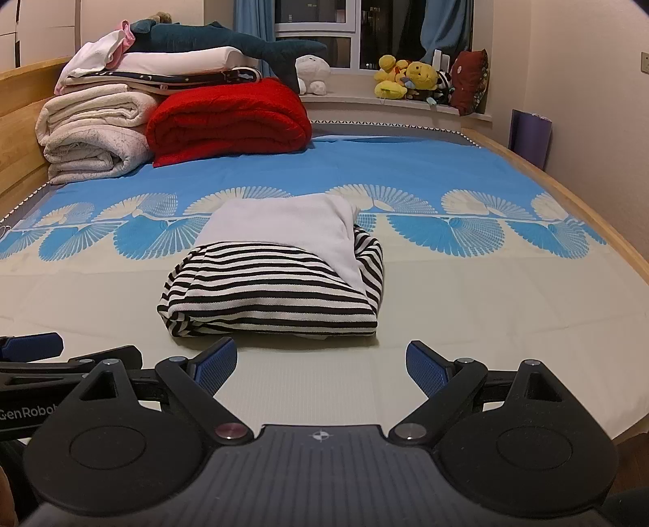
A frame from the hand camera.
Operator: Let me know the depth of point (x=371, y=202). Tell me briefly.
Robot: Depth: 68.9 cm.
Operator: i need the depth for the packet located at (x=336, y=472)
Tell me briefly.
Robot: I can't find the packet in this picture.
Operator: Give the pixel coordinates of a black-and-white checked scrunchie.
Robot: I don't see any black-and-white checked scrunchie in this image.
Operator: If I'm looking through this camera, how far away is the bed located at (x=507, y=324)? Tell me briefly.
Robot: Depth: 38.6 cm.
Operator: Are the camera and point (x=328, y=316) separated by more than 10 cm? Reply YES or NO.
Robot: YES
